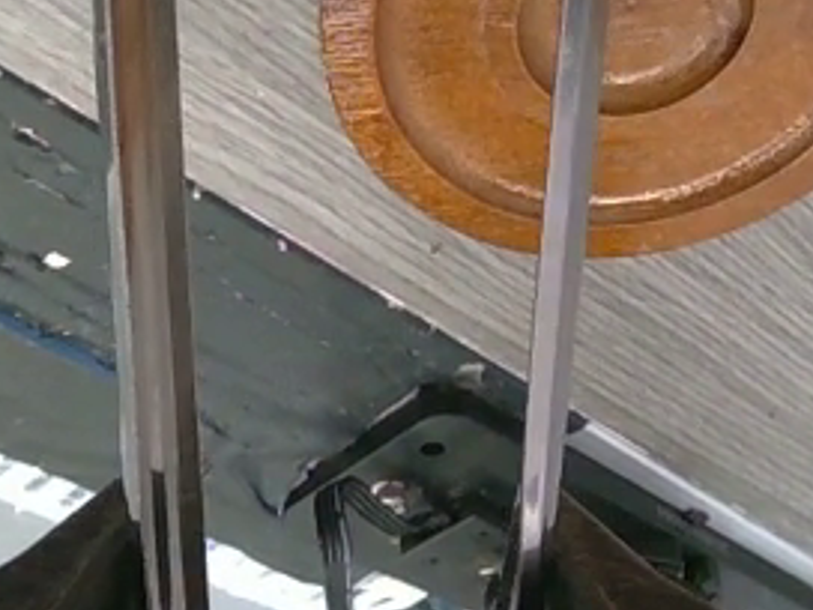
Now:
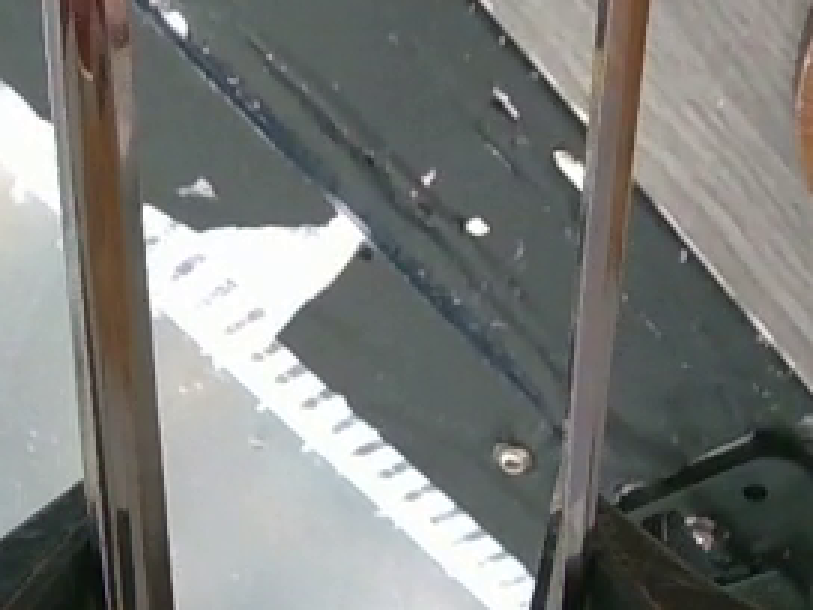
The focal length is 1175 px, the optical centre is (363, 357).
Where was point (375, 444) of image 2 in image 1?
[42, 478]
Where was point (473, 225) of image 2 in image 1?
[51, 259]
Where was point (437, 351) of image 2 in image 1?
[66, 385]
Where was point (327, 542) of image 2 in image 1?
hidden
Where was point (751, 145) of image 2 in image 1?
[309, 128]
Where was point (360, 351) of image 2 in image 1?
out of view
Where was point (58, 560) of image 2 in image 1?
on the gripper
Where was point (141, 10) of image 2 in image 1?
out of view
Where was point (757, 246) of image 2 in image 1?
[353, 223]
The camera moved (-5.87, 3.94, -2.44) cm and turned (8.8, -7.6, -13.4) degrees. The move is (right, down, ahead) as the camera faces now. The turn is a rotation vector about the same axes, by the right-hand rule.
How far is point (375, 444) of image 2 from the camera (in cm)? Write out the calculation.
Match in image 1: (42, 478)
Lens distortion: small
Without the rotation = (42, 478) rotated by (-8.8, 7.6, 13.4) degrees = (158, 597)
Shift in x = 158 - 375 = -217 px
Pixels from centre = 158 - 363 = -205 px
Depth = (focal length × move right - pixels from centre × move ahead) / shift = (1175 × (-5.87) - (-205) × (-2.44)) / (-217) = (-6897.25 - 500.2) / (-217) = -7397.45 / (-217) = 34.1 cm
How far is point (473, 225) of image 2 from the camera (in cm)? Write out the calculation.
Match in image 1: (51, 259)
Lens distortion: small
Without the rotation = (51, 259) rotated by (-8.8, 7.6, 13.4) degrees = (222, 389)
Shift in x = 222 - 473 = -251 px
Pixels from centre = 222 - 363 = -141 px
Depth = (focal length × move right - pixels from centre × move ahead) / shift = (1175 × (-5.87) - (-141) × (-2.44)) / (-251) = (-6897.25 - 344.04) / (-251) = -7241.29 / (-251) = 28.8 cm
